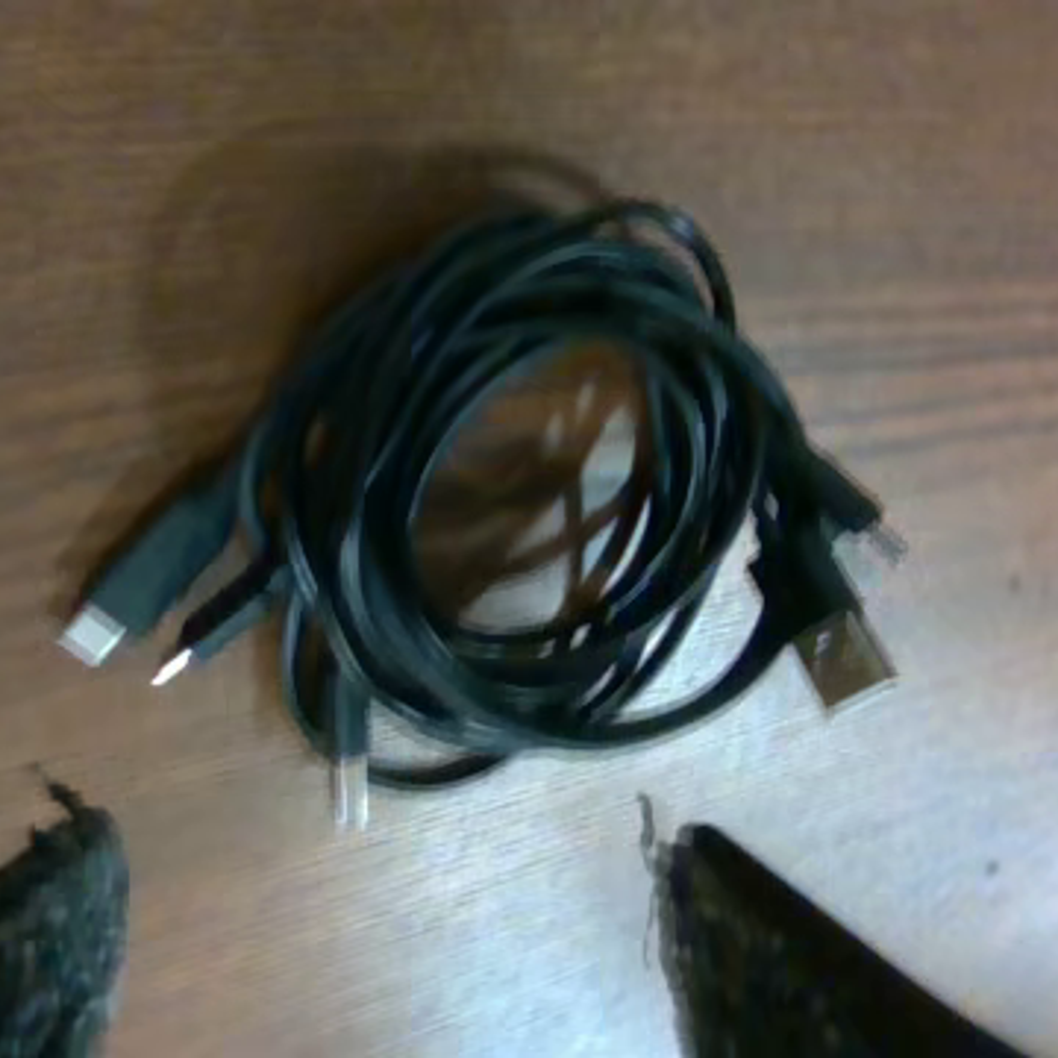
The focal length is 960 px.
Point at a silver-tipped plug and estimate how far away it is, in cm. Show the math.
Pixel: (839, 653)
Edge pixels: (823, 622), (862, 692)
Span in the image = √((862 - 823)² + (692 - 622)²) = 80 px
True span ≈ 1.3 cm
Distance from the camera = focal length · true span / span in the image = 960 · 1.3 / 80 = 15.6 cm
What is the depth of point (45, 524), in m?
0.145
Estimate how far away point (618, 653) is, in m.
0.170
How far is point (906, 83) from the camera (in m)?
0.190
